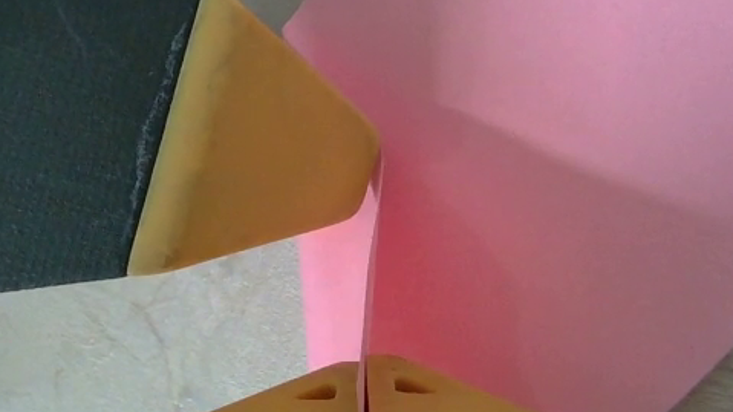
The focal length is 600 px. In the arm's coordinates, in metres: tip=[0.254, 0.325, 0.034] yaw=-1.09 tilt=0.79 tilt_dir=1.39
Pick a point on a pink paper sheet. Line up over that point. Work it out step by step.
Pink paper sheet: at (583, 9)
Where the gripper would land: (444, 350)
Offset right in the image ≈ 0.026 m
Offset up in the image ≈ 0.057 m
Image right, in the arm's axes = (cos(yaw), sin(yaw)) = (cos(-1.09), sin(-1.09)) = (0.462, -0.887)
Image up, in the arm's axes = (-sin(yaw), cos(yaw)) = (0.887, 0.462)
Move = offset right × image right + offset up × image up = 0.026 × (0.462, -0.887) + 0.057 × (0.887, 0.462) = (0.063, 0.003) m
Goal = tip + move = (0.254, 0.325) + (0.063, 0.003) = (0.317, 0.328) m
Distance to move = √(0.063² + 0.003²) = 0.063 m
Already lined up (within 0.02 m)? 0.063 ≥ 0.02, so no
